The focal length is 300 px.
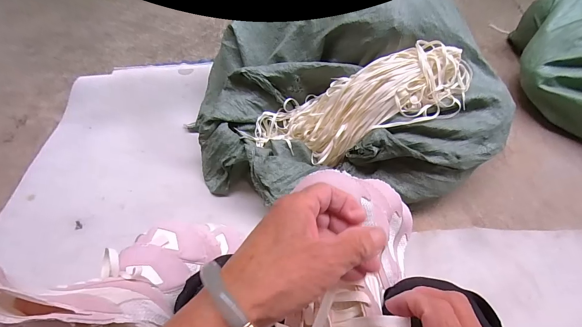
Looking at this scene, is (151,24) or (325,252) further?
(151,24)

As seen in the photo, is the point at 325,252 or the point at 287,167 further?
the point at 287,167

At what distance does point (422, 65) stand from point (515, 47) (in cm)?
73.4

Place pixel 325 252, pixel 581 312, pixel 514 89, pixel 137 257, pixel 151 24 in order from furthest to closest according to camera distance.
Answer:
pixel 151 24 > pixel 514 89 > pixel 581 312 > pixel 137 257 > pixel 325 252

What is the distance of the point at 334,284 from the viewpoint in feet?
0.563

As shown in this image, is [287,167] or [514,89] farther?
[514,89]

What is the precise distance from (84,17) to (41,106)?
56.9 centimetres

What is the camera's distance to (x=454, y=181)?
0.732 m

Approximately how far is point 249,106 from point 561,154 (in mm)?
937

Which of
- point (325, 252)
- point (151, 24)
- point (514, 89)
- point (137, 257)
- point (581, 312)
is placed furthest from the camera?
point (151, 24)

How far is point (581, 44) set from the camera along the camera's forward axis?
881 mm

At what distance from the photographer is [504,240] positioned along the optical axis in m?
0.751

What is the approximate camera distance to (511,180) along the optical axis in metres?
0.840

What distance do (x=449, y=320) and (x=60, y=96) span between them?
125.8 centimetres

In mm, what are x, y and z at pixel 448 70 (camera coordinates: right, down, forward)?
(356, -210, 672)

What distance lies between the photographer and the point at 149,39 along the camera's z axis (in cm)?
118.6

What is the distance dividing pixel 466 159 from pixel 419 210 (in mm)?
177

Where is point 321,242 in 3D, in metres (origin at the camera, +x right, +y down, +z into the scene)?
(0.018, 0.048, 0.178)

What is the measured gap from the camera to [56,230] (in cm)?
74.3

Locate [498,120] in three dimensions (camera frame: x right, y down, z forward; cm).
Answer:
(49.8, -10.4, 71.3)

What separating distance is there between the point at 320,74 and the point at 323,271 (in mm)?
682

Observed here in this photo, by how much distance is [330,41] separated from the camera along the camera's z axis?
2.534 ft

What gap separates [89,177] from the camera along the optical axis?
0.793m
